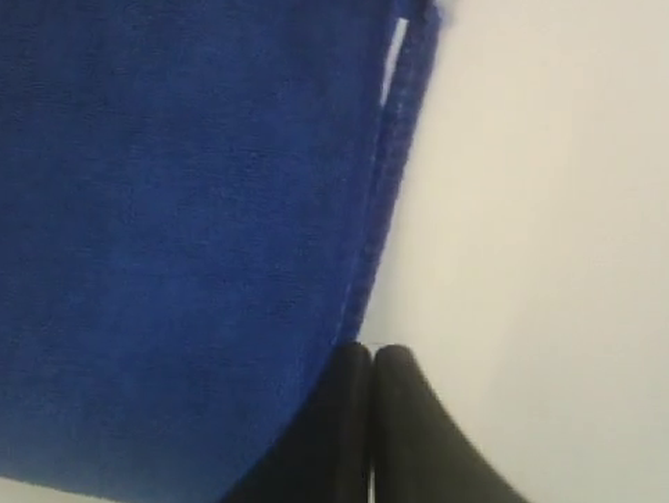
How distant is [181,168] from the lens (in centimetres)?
18.2

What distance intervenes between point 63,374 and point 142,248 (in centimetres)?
3.8

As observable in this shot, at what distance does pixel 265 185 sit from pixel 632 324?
0.347 ft

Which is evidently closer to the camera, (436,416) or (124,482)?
(436,416)

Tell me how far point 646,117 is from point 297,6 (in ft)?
0.328

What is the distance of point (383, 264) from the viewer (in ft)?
0.619

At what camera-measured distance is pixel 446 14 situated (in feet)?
0.617

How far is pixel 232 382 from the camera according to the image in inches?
7.14

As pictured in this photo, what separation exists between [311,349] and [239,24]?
8.8cm

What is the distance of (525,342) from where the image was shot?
0.186m

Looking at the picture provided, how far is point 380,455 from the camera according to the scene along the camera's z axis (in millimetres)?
92

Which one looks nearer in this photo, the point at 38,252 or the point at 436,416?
the point at 436,416

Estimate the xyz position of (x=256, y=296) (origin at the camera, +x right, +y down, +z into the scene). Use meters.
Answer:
(-0.020, 0.012, 0.181)

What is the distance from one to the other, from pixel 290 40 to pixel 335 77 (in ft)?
0.050

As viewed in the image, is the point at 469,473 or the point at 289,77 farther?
the point at 289,77

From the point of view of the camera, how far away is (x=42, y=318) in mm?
186

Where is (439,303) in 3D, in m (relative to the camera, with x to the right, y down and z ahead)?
(0.029, 0.014, 0.188)

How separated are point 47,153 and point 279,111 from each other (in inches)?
2.44

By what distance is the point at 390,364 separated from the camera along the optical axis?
0.107 metres

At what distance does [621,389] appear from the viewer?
18.4 cm

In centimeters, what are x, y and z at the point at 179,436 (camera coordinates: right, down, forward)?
(-4.0, 4.7, 18.2)
